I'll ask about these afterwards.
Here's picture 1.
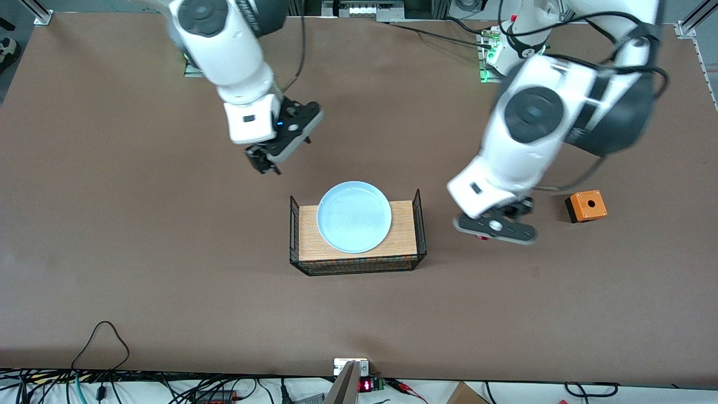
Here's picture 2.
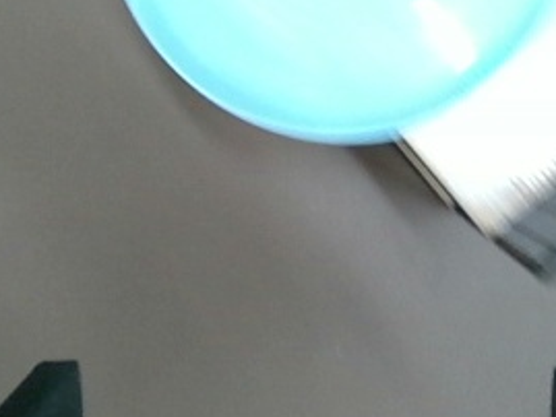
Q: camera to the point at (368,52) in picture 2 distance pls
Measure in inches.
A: 12.5 in
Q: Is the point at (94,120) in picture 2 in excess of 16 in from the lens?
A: yes
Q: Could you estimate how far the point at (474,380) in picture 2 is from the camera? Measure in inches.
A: 19.1 in
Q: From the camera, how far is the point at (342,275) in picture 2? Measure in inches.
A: 19.3 in
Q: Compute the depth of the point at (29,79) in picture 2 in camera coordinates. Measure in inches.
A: 19.8 in
